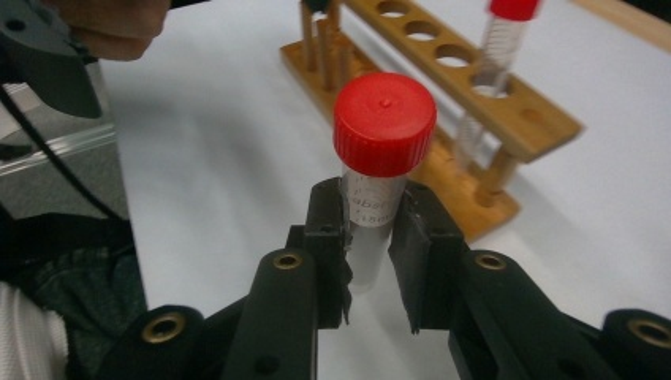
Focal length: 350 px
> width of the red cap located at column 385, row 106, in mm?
about 17 mm
